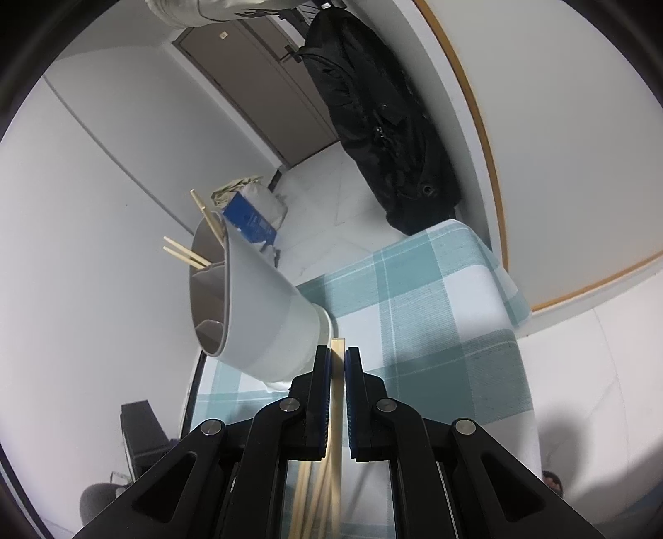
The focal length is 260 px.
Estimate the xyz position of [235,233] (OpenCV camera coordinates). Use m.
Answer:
(-0.087, -0.046, 0.202)

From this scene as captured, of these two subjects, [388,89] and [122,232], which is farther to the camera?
[122,232]

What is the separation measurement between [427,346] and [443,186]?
11.49 inches

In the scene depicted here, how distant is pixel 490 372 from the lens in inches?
6.63

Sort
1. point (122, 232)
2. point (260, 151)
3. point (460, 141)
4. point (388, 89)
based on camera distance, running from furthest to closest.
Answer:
point (260, 151) → point (122, 232) → point (388, 89) → point (460, 141)

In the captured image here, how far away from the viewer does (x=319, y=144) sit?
2270 mm

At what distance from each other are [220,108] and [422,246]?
2522 millimetres

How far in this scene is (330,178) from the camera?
1.717 metres

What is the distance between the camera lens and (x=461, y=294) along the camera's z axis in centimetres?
22.4

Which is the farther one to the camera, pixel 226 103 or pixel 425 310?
pixel 226 103

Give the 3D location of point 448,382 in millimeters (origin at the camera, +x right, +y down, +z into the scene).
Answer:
(90, 78, 185)

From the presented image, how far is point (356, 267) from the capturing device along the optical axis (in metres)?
0.330

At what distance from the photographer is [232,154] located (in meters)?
1.838

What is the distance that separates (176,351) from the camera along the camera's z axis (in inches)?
41.93

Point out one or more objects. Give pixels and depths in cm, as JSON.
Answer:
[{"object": "holder", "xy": [269, 311], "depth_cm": 21.4}]

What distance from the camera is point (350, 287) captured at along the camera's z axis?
317mm

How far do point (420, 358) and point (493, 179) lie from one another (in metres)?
0.209

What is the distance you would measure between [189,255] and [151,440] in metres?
0.199
